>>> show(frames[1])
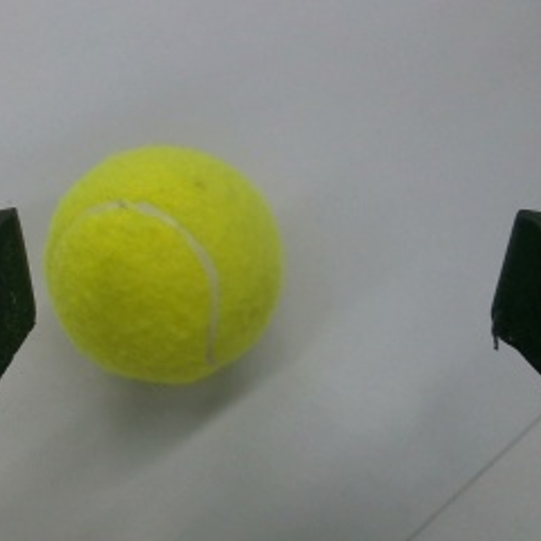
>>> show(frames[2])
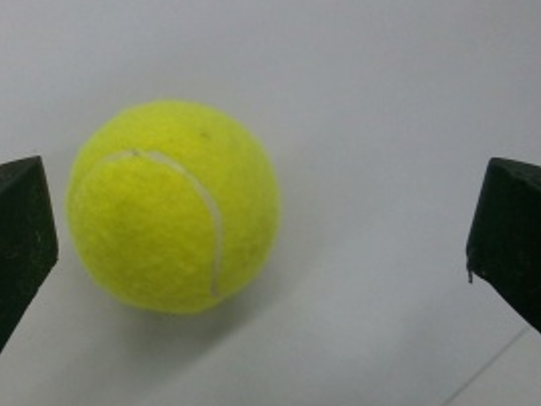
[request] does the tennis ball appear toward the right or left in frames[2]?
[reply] Left.
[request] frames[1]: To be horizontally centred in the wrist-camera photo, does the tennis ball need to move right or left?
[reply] Right.
